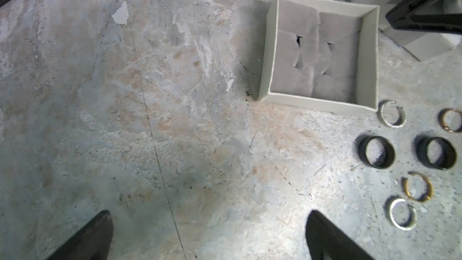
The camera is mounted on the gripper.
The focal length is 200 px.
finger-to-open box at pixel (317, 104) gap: 11 cm.
